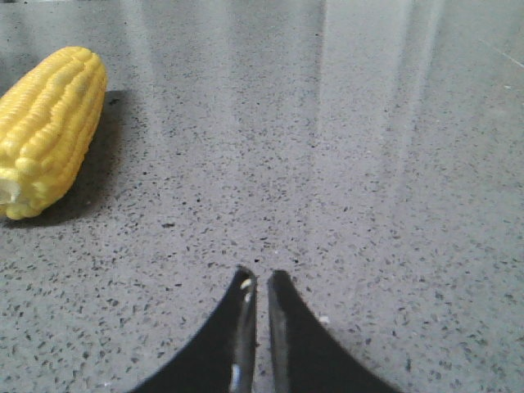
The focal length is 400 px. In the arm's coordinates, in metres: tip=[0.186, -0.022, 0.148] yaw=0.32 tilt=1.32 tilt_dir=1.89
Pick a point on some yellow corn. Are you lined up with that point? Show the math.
Yellow corn: pixel (50, 110)
Where the gripper would land, going straight down: (268, 340)
Gap right in the image ~ -0.105 m
Gap up in the image ~ 0.112 m
Image right, in the arm's axes = (cos(yaw), sin(yaw)) = (cos(0.32), sin(0.32)) = (0.949, 0.315)
Image up, in the arm's axes = (-sin(yaw), cos(yaw)) = (-0.315, 0.949)
Move = gap right * image right + gap up * image up = -0.105 * (0.949, 0.315) + 0.112 * (-0.315, 0.949) = (-0.135, 0.073) m
Target = tip + move = (0.186, -0.022) + (-0.135, 0.073) = (0.051, 0.051) m
Distance to move = sqrt((-0.135)**2 + 0.073**2) = 0.153 m
Lined up (within 0.02 m)? 0.153 >= 0.02, so no
